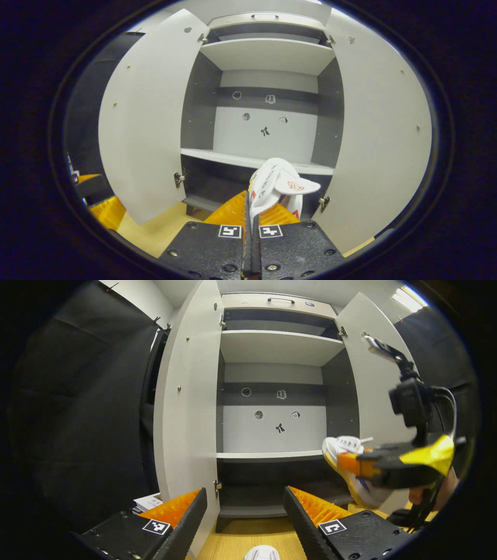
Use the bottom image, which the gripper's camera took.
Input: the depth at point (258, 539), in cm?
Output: 34.3 cm.
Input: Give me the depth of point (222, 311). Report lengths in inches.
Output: 16.6 in.
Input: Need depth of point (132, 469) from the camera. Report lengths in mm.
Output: 655 mm.
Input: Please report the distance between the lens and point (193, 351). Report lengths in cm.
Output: 23.4 cm.
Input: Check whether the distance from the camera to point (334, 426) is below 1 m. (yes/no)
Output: Yes.
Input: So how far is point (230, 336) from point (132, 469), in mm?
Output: 894 mm.
